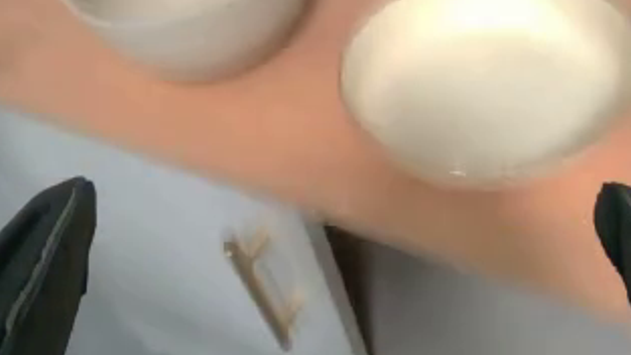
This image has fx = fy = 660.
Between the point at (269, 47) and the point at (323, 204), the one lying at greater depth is the point at (269, 47).
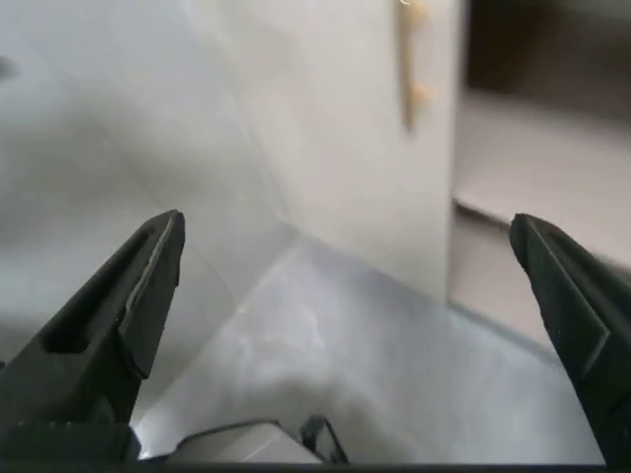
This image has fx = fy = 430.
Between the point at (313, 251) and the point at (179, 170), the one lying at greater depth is the point at (313, 251).
